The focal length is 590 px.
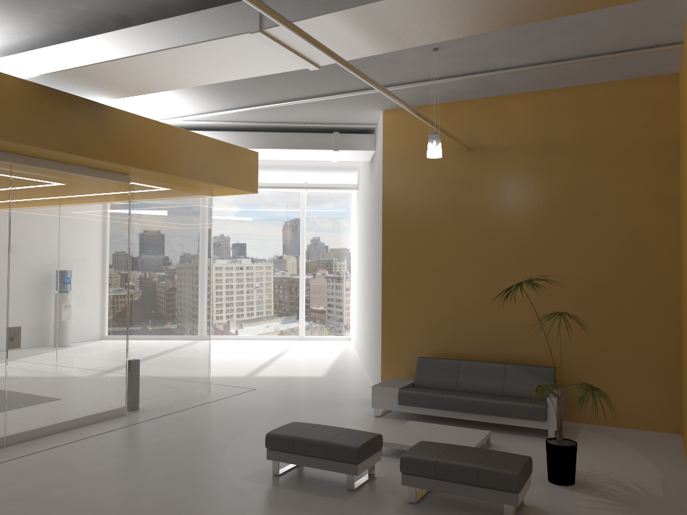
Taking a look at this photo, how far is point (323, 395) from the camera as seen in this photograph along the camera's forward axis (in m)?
9.46

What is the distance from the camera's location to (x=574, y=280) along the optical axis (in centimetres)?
794

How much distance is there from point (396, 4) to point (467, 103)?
4321 mm

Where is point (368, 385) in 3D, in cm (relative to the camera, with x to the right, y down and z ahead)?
(44, 223, 1033)

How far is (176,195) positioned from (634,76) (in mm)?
6539

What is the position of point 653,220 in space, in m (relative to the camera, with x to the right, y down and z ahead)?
(3.92, -0.46, 7.53)

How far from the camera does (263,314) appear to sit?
17159 mm

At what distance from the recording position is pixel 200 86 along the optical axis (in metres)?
8.17

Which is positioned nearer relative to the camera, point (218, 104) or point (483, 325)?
point (483, 325)

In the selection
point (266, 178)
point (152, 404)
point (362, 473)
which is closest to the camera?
point (362, 473)

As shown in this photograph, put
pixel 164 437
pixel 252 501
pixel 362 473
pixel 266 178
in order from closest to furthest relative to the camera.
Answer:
pixel 252 501, pixel 362 473, pixel 164 437, pixel 266 178

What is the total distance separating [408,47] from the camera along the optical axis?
17.9 feet

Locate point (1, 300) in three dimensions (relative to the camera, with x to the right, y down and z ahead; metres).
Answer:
(-3.79, 0.47, 6.59)

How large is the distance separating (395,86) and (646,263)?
397cm

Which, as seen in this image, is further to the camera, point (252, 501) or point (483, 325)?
point (483, 325)

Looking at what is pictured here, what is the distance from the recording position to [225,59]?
575 centimetres

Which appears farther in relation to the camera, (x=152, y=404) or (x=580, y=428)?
(x=152, y=404)

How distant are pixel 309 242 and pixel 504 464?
504 inches

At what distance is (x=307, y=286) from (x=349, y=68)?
1229 centimetres

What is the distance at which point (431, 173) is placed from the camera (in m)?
8.90

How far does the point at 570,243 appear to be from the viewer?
26.2 feet

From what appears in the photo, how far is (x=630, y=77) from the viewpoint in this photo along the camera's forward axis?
764cm

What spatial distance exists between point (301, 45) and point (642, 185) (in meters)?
4.84
